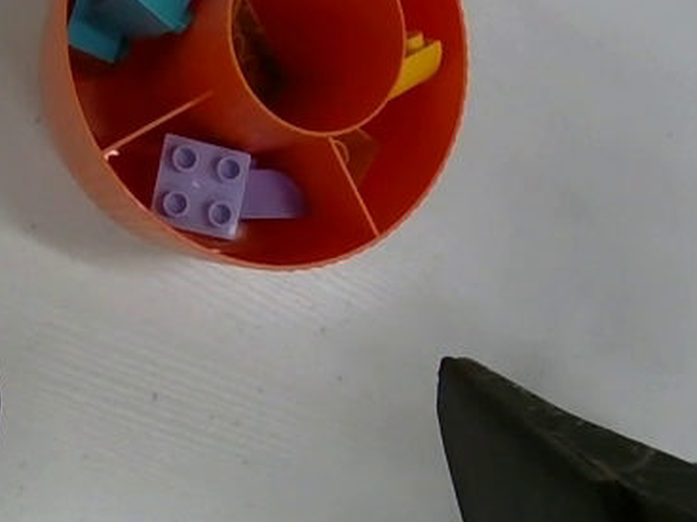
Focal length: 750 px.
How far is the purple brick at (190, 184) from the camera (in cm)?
26.1
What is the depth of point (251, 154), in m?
0.29
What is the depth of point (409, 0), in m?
0.28
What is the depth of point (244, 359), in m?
0.35
